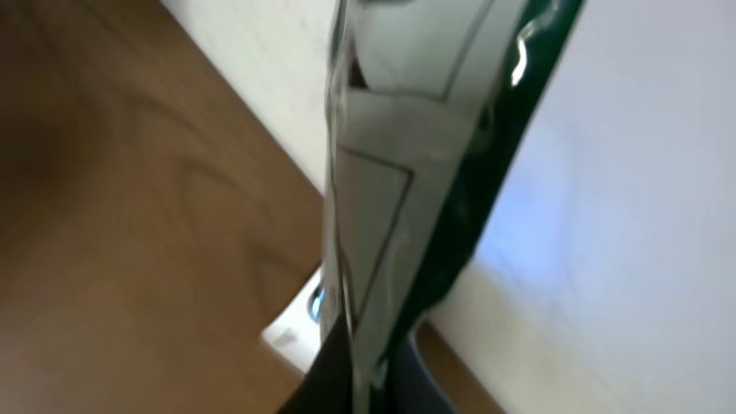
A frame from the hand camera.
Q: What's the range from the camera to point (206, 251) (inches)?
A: Around 14.0 inches.
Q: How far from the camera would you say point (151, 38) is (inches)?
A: Around 16.6 inches.
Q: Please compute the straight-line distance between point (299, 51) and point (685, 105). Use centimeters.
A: Around 28.9 centimeters.
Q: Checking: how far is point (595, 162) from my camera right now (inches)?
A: Around 9.2 inches.
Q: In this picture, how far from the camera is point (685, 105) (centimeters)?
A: Around 19.0 centimeters.
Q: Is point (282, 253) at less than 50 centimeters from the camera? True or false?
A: True.
